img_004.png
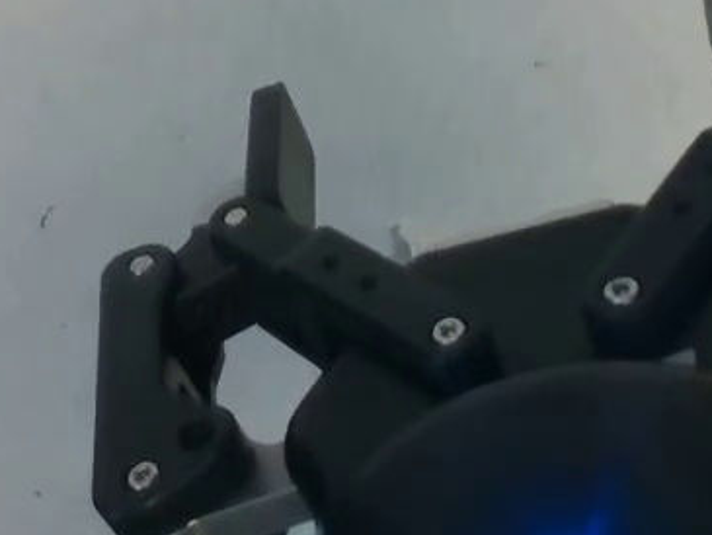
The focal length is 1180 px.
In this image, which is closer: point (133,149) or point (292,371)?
Point (133,149) is the nearer one.

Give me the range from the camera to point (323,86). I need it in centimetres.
Point (323,86) sits about 47.2 cm away.

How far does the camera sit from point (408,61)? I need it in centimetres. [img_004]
Roughly 46.4 cm.

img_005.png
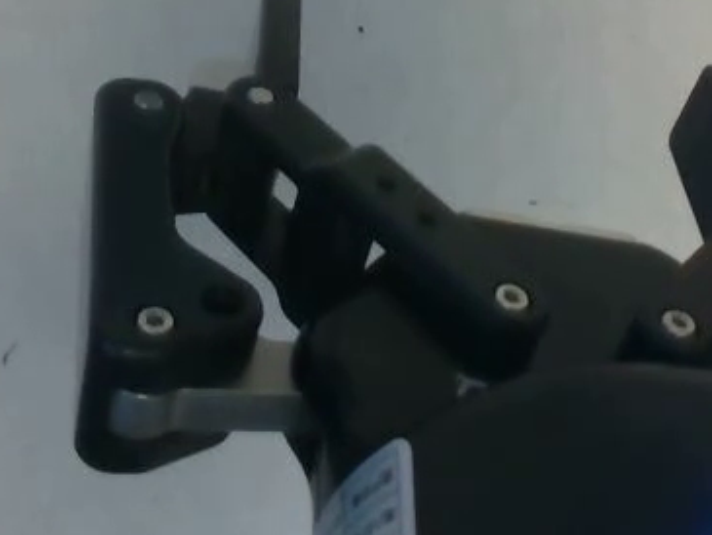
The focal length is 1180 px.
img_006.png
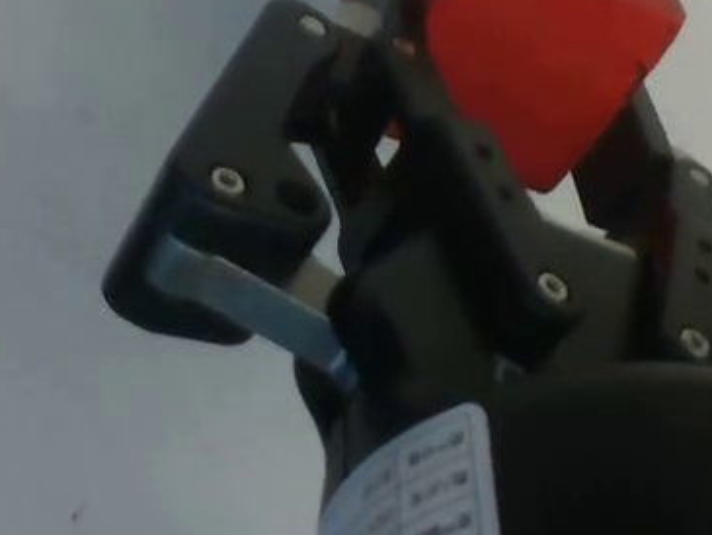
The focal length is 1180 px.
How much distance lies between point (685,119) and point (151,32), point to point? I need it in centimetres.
They're about 20.2 cm apart.

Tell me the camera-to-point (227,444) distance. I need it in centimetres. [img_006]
Maybe 56.3 cm.

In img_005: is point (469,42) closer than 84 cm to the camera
yep

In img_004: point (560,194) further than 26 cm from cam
yep

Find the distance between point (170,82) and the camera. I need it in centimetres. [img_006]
Point (170,82) sits about 41.4 cm away.

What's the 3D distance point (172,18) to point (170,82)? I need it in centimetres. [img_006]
Best guess: 2.7 cm.

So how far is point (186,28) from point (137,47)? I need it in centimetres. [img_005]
My estimate is 1.8 cm.

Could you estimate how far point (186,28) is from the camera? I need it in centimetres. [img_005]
It's about 37.8 cm away.

